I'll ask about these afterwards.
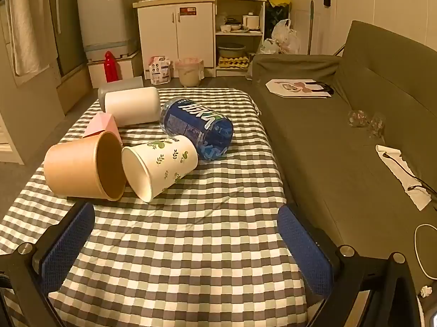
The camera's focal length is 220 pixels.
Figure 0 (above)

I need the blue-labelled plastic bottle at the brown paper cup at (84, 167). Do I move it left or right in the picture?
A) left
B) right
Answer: A
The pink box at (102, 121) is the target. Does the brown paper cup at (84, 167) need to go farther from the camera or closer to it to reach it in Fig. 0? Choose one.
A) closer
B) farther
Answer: B
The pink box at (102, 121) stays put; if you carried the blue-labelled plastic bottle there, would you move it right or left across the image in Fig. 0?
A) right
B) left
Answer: B
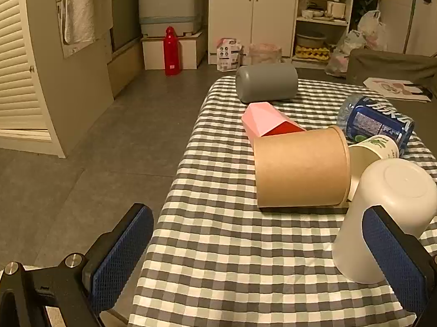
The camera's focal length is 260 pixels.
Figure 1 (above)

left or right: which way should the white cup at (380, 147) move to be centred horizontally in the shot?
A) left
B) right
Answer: A
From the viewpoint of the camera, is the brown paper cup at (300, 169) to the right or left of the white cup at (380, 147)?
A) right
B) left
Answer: B
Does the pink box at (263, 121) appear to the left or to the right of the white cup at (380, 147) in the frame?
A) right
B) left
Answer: B
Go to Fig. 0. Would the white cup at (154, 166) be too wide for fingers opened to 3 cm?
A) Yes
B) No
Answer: A
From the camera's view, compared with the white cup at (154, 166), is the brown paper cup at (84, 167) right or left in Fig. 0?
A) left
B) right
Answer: A
